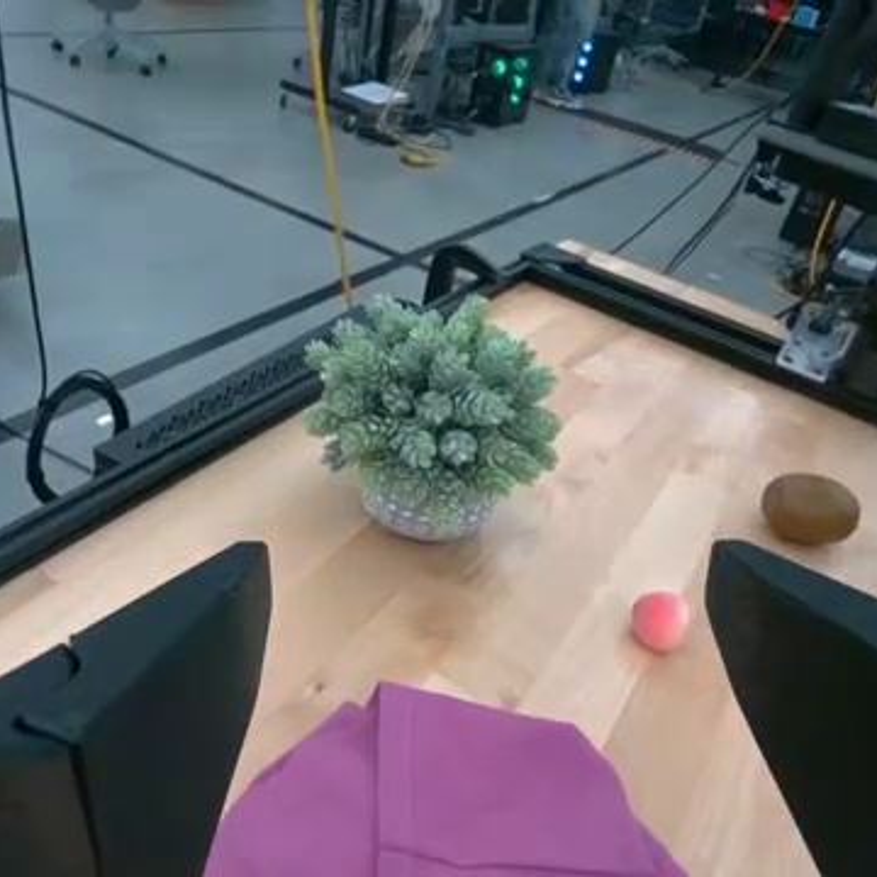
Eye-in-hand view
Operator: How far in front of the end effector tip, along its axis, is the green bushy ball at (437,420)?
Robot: 31.1 cm
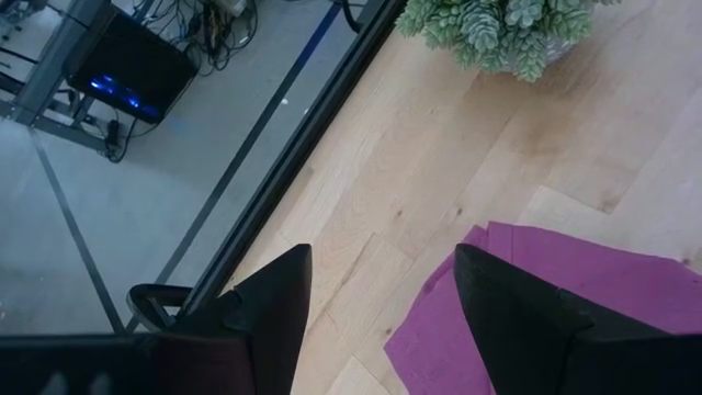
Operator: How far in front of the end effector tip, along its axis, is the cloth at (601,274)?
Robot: 7.4 cm
